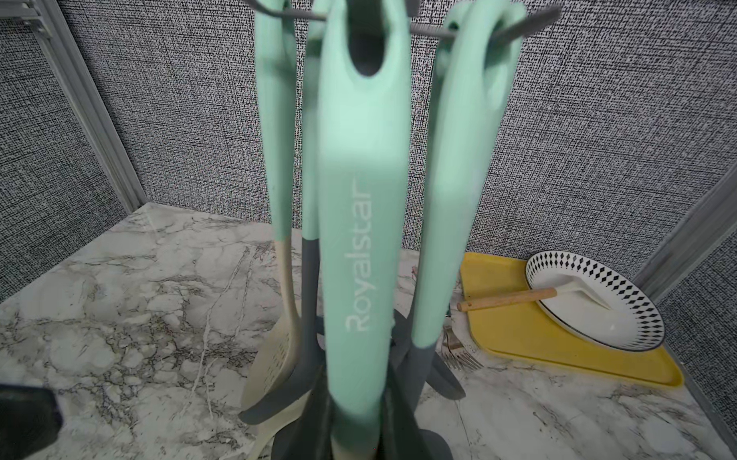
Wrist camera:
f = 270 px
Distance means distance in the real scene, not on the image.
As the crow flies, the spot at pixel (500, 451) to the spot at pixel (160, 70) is 836 millimetres.
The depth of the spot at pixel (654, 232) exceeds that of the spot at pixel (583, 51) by 134 millimetres.
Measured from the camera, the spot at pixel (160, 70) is 526 millimetres away.
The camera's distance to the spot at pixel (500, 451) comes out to 349 millimetres.
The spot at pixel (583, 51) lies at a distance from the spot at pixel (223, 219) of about 750 millimetres.
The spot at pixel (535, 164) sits 496 millimetres from the camera.
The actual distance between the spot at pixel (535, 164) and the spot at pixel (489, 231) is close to 152 millimetres.
